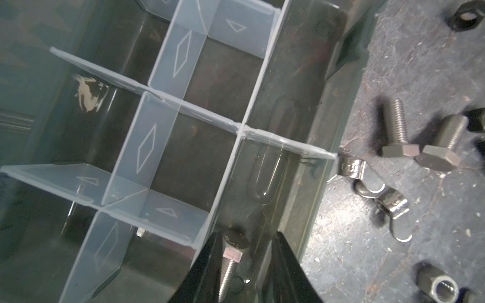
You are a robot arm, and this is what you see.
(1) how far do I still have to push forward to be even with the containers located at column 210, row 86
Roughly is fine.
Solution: 11 centimetres
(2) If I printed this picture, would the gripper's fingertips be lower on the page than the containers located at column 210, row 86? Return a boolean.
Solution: true
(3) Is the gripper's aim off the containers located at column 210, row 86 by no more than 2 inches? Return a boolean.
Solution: false
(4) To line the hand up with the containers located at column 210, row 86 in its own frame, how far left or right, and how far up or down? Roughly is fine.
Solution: 3 centimetres to the left, 6 centimetres up
